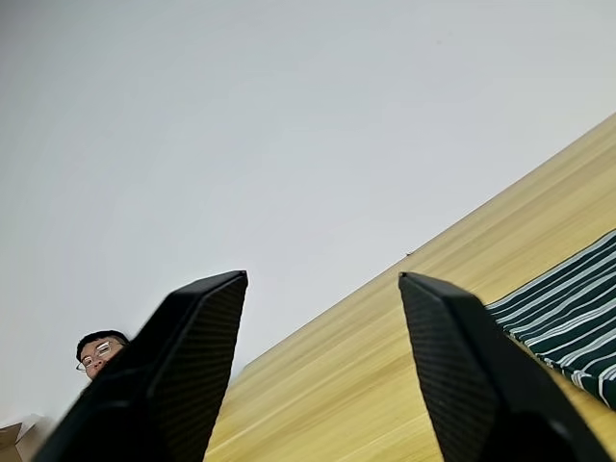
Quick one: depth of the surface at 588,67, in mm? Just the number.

618

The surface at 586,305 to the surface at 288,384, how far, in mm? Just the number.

453

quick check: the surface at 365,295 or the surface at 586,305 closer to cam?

surface at 586,305

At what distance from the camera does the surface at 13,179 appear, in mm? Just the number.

903

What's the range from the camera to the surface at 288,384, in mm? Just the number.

543

